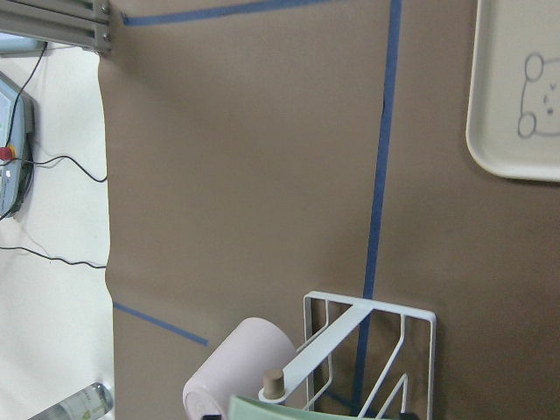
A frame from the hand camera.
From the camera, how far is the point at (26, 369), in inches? 41.4
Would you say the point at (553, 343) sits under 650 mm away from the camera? Yes.
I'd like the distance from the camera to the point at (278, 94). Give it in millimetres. 422
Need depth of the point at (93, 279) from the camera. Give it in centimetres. 83.2
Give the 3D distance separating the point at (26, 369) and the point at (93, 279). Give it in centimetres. 44.5
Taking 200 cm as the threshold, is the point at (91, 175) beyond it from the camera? No.
